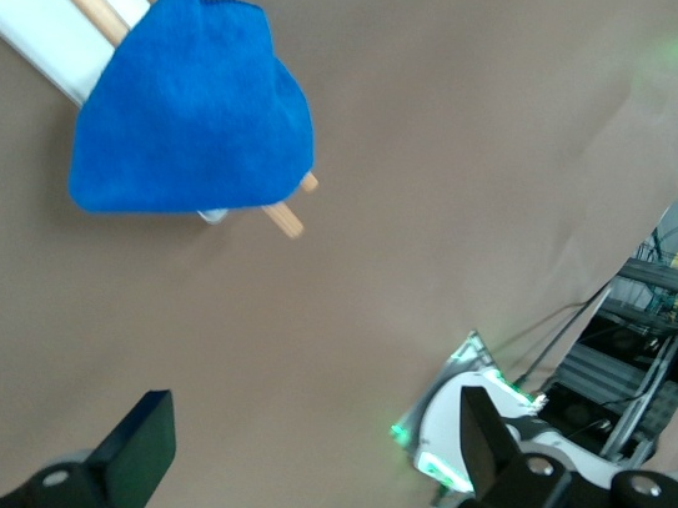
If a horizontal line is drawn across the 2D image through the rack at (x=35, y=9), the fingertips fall below it.
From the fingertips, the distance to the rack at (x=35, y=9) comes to 13.8 in.
